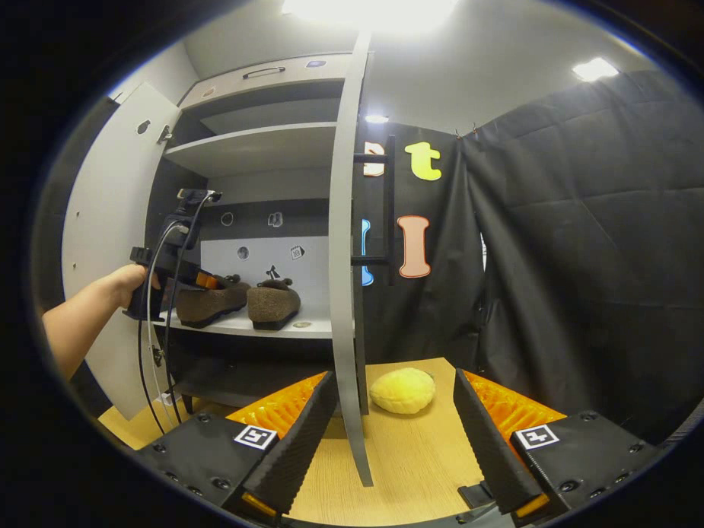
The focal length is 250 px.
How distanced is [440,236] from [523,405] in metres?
1.069

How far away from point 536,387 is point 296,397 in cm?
95.9

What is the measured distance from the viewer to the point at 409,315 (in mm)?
1062

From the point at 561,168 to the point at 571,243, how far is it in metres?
0.304

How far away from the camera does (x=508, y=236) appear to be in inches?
32.87

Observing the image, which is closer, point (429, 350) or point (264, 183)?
point (264, 183)

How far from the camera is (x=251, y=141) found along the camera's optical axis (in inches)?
18.26

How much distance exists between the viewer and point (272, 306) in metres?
0.421

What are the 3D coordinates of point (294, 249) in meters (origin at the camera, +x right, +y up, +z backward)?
(-0.171, 0.047, -0.704)

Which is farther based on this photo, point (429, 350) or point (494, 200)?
point (429, 350)

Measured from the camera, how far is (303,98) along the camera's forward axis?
1.596 ft

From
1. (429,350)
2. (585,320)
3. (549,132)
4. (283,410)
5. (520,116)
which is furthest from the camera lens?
(429,350)

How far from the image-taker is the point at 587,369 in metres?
0.421

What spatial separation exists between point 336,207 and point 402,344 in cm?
105.2

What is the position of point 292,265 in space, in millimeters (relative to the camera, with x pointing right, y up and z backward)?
(-176, -3, -706)

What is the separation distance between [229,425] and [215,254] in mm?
752

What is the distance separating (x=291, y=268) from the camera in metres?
0.706

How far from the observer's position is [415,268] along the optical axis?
103.4cm

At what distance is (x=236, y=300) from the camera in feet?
1.761

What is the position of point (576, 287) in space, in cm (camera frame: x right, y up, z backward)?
(68.3, -7.8, -51.0)

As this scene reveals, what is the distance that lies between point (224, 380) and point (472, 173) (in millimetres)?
1368

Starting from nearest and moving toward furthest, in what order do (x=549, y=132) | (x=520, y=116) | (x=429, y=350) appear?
(x=549, y=132), (x=520, y=116), (x=429, y=350)

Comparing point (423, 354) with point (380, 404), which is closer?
point (380, 404)
